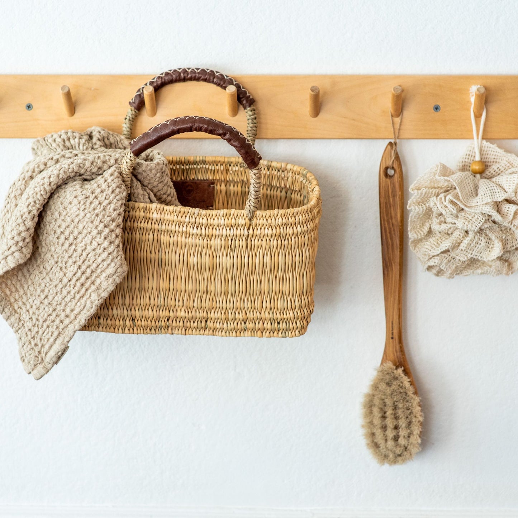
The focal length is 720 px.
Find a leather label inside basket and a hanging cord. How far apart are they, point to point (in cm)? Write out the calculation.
Leather label inside basket: at (195, 193), depth ≈ 89.5 cm
Hanging cord: at (480, 131), depth ≈ 88.0 cm
Difference across the image ≈ 35.6 cm
Depth difference = 89.5 - 88.0 = 1.5 cm
Total distance = √(difference across the image² + depth difference²) = √(35.6² + 1.5²) = 35.6 cm
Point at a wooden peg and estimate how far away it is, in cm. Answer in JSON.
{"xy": [67, 101], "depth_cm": 87.2}
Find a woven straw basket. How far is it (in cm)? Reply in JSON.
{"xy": [218, 241], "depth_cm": 78.8}
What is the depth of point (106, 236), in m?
0.77
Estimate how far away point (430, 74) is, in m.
0.89
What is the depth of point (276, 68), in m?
0.89
